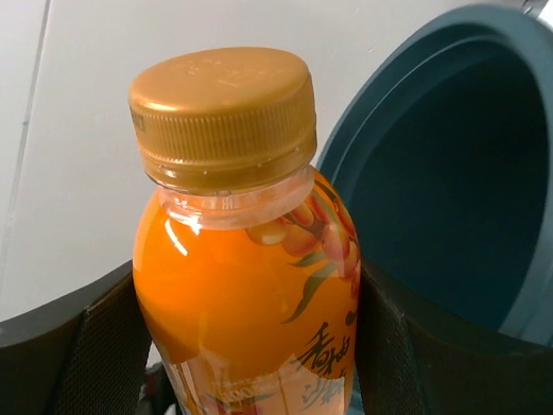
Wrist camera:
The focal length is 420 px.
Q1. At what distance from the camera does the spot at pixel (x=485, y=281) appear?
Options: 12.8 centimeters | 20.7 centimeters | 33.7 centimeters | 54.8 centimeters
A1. 33.7 centimeters

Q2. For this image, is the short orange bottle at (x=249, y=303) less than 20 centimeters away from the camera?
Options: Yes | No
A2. Yes

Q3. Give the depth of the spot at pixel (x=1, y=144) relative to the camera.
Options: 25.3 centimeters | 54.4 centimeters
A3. 54.4 centimeters

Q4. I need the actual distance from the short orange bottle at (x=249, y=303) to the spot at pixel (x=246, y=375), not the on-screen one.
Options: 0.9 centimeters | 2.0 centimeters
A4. 2.0 centimeters

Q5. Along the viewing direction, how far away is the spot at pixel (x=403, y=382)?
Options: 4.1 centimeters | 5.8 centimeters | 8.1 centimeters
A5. 8.1 centimeters

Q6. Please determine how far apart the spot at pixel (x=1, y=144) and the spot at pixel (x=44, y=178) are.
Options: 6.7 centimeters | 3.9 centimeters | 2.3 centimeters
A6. 6.7 centimeters

